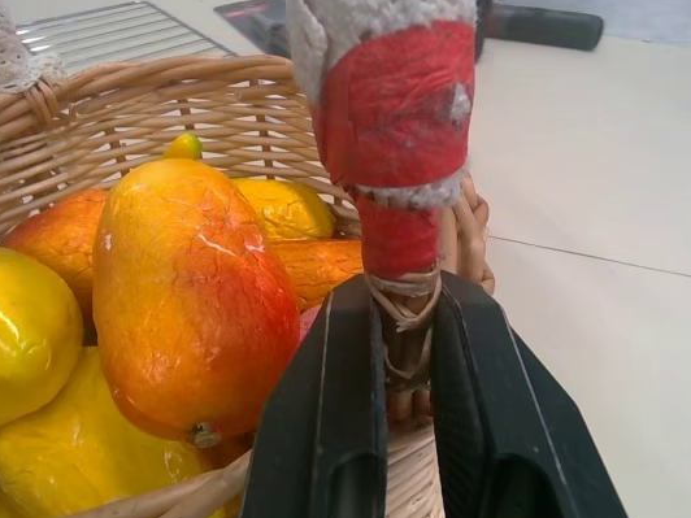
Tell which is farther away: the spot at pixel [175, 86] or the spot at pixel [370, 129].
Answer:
the spot at pixel [175, 86]
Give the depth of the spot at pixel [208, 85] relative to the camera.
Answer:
223 millimeters
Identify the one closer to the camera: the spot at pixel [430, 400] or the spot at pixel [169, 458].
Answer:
the spot at pixel [430, 400]
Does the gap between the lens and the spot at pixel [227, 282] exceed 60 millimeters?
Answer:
yes
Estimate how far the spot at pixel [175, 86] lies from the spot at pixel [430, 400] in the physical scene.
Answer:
189 millimeters
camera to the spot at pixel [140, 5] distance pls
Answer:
592 millimeters
